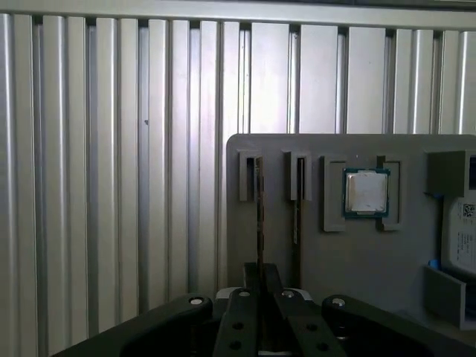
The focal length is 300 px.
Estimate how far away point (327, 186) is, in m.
0.219
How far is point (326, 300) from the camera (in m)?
0.112
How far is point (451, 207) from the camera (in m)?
0.220
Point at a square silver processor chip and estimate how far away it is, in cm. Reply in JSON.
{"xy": [366, 185], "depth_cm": 21.8}
